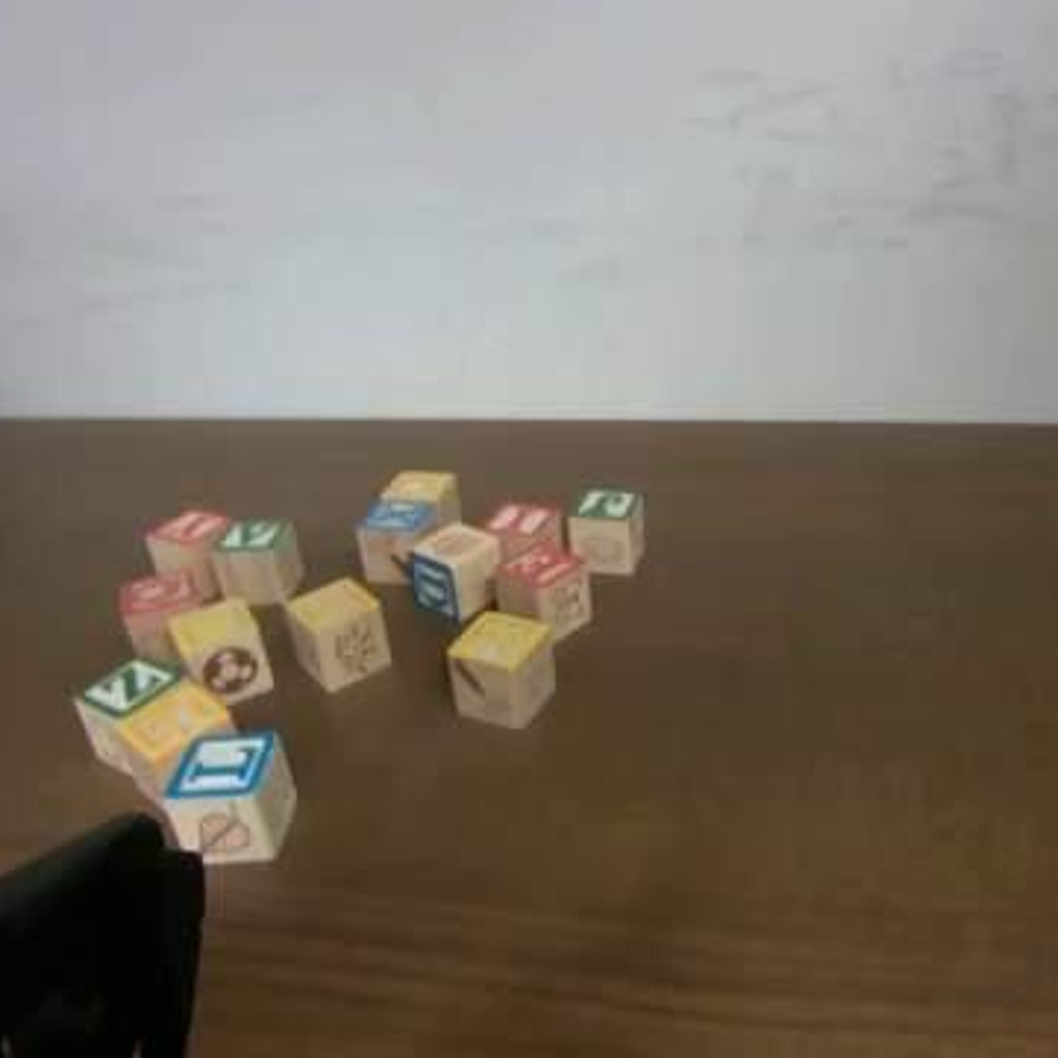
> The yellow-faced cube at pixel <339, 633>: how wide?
Somewhere near 3.5cm.
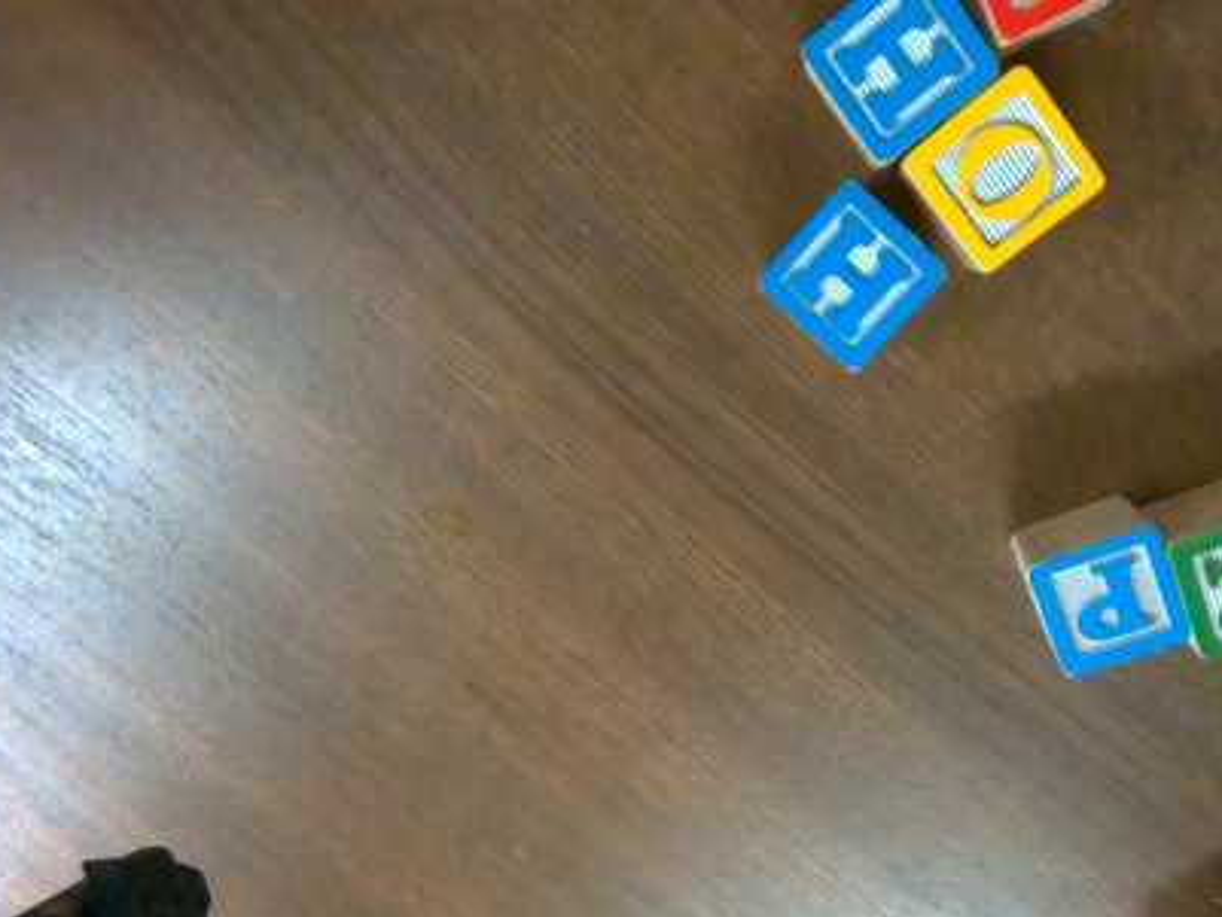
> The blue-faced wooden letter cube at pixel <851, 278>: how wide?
Somewhere near 3.0cm.
